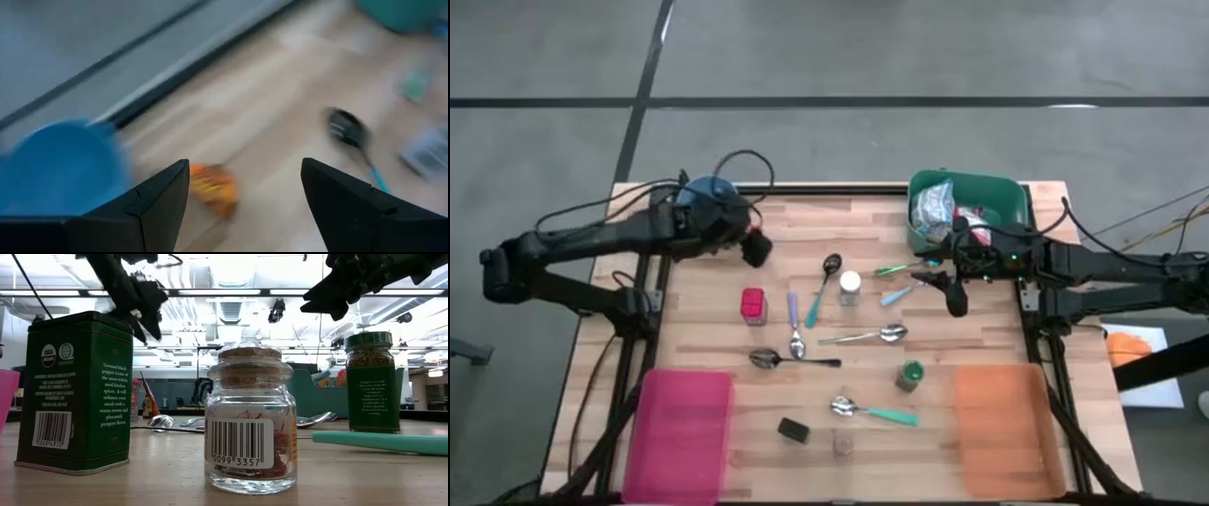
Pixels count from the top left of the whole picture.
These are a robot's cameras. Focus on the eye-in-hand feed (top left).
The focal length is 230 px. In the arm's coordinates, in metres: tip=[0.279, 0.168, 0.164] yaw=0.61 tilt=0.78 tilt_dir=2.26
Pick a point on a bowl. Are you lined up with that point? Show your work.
Bowl: pixel (59, 166)
Going straight down, the gripper lands at: (246, 206)
Error right in the image ≈ -0.231 m
Error up in the image ≈ 0.045 m
Image right, in the arm's axes = (cos(yaw), sin(yaw)) = (cos(0.61), sin(0.61)) = (0.820, 0.573)
Image up, in the arm's axes = (-sin(yaw), cos(yaw)) = (-0.573, 0.820)
Move = error right · image right + error up · image up = -0.231 · (0.820, 0.573) + 0.045 · (-0.573, 0.820) = (-0.215, -0.095) m
New position = tip + move = (0.279, 0.168) + (-0.215, -0.095) = (0.064, 0.073) m
Distance to move = √((-0.215)² + (-0.095)²) = 0.235 m
Lined up (within 0.02 m)? 0.235 ≥ 0.02, so no
